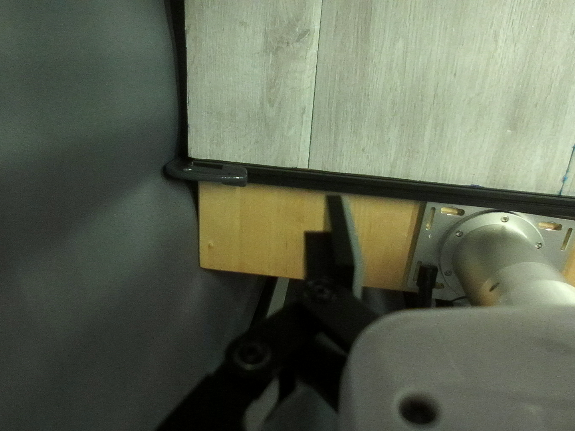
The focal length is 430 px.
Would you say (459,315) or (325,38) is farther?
(325,38)

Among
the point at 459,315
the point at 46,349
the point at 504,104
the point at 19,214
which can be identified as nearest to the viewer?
the point at 459,315

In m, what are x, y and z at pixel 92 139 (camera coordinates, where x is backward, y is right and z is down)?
(-0.382, -0.171, -0.067)

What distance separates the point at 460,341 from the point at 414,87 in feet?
1.532

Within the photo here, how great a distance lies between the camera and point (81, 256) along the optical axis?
370 millimetres

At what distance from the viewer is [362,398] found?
69 mm

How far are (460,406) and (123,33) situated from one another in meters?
0.456

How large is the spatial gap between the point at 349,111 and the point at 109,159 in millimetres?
272

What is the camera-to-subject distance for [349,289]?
0.111m

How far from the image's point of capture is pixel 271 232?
58.2cm

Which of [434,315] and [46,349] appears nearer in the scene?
[434,315]

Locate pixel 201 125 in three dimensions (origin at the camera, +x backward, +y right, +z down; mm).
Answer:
(-543, -108, -113)

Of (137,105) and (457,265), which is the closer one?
(137,105)

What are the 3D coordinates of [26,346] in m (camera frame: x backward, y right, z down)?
(-0.312, -0.187, 0.094)

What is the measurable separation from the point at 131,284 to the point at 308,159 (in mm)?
252

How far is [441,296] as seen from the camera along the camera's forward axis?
57.5cm

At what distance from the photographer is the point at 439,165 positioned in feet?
1.706

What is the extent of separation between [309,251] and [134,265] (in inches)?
14.35

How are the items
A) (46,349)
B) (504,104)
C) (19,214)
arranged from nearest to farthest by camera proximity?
(19,214)
(46,349)
(504,104)

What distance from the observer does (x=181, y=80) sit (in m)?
0.530

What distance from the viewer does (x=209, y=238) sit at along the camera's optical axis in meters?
0.597

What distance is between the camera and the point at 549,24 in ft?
1.490

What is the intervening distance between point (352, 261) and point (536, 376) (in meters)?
0.050
